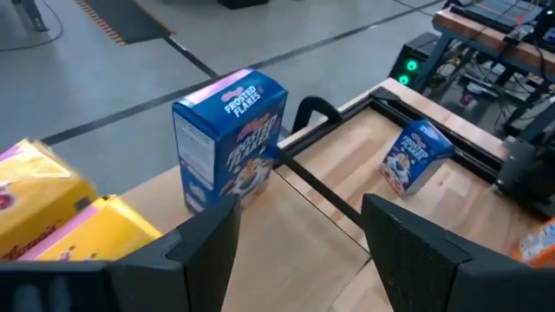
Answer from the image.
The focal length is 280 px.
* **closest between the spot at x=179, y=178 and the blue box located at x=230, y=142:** blue box located at x=230, y=142
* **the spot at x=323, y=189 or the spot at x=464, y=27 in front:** spot at x=323, y=189
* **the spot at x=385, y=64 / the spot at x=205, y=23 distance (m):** 1.9
